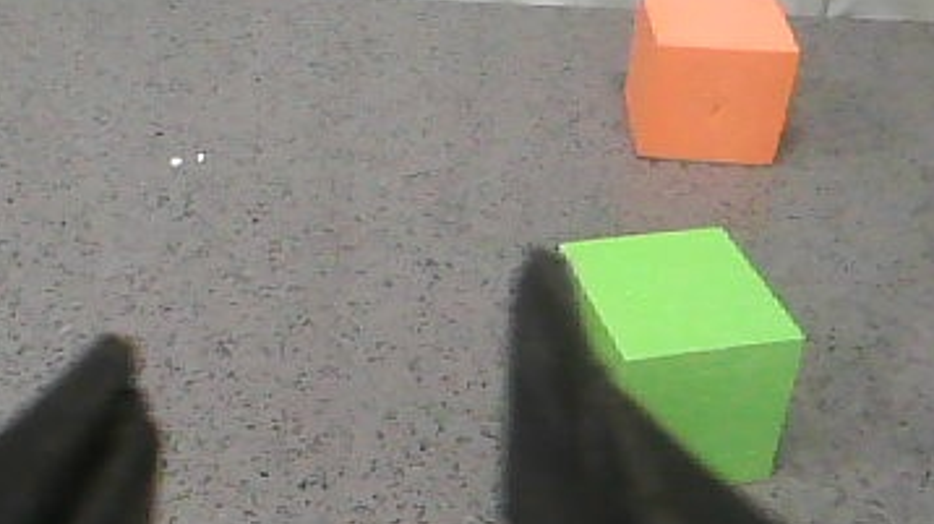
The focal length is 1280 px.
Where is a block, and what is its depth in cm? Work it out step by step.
Location: (687, 329)
Edges: (622, 238), (776, 448)
Size in pixels = √((776 - 622)² + (448 - 238)²) = 260 px
Physical size ≈ 8.4 cm
Distance = focal length · physical size / size in pixels = 1280 · 8.4 / 260 = 41.4 cm
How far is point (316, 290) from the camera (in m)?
0.511
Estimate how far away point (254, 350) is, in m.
0.481
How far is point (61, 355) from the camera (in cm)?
47.7
